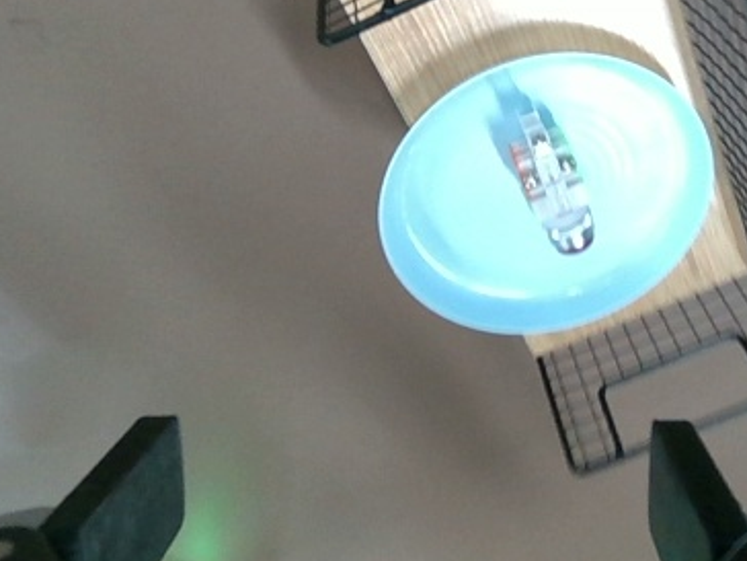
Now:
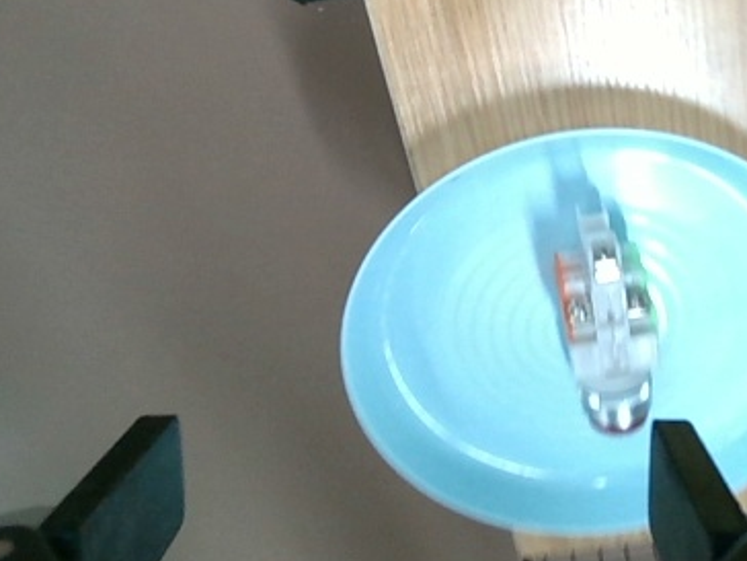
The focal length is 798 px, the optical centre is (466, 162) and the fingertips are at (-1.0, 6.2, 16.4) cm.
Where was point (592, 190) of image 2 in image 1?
[524, 98]
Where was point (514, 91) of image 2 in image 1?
[457, 44]
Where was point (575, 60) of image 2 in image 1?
[494, 14]
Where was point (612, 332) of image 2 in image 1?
[555, 187]
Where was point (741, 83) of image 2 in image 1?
[608, 5]
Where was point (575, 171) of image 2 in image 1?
[510, 88]
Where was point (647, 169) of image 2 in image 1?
[558, 76]
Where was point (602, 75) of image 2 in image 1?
[513, 19]
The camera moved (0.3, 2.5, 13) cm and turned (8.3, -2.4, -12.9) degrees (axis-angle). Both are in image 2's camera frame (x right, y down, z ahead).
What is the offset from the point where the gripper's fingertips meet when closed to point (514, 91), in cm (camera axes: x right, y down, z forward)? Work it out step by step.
Match in image 1: (457, 44)
Lens distortion: small
Corrected for the turn = (457, 44) rotated by (-8.3, 2.4, 12.9) degrees = (504, 164)
Shift in y = 164 - 91 = 73 px
Pixels from centre = 164 - 162 = 2 px
Depth = (focal length · move down - pixels from centre · move ahead) / shift = (798 · 2.5 - 2 · 13) / 73 = (1995 - 26) / 73 = 1969 / 73 = 27.0 cm
Right of the camera = (x - centre x) · depth / focal length = (514 - 466) · 27.0 / 798 = 1.6 cm
Down from the camera = (y - centre y) · depth / focal length = (91 - 162) · 27.0 / 798 = -2.4 cm
From the fingertips = (right, down, depth) - fingertips = (1.6, -2.4, 27.0) - (-1.0, 6.2, 16.4) = (2.6, -8.6, 10.6) cm
If I closed now, would that point be between the fingertips? no
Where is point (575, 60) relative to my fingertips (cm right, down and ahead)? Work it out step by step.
Match in image 1: (494, 14)
Lens distortion: small
Corrected for the turn = (494, 14) rotated by (-8.3, 2.4, 12.9) degrees = (546, 144)
Shift in y = 144 - 60 = 84 px
Pixels from centre = 144 - 162 = -18 px
Depth = (focal length · move down - pixels from centre · move ahead) / shift = (798 · 2.5 - (-18) · 13) / 84 = (1995 - (-234)) / 84 = 2229 / 84 = 26.5 cm
Right of the camera = (x - centre x) · depth / focal length = (575 - 466) · 26.5 / 798 = 3.6 cm
Down from the camera = (y - centre y) · depth / focal length = (60 - 162) · 26.5 / 798 = -3.4 cm
From the fingertips = (right, down, depth) - fingertips = (3.6, -3.4, 26.5) - (-1.0, 6.2, 16.4) = (4.6, -9.6, 10.1) cm
If I closed now, would that point be between the fingertips? no
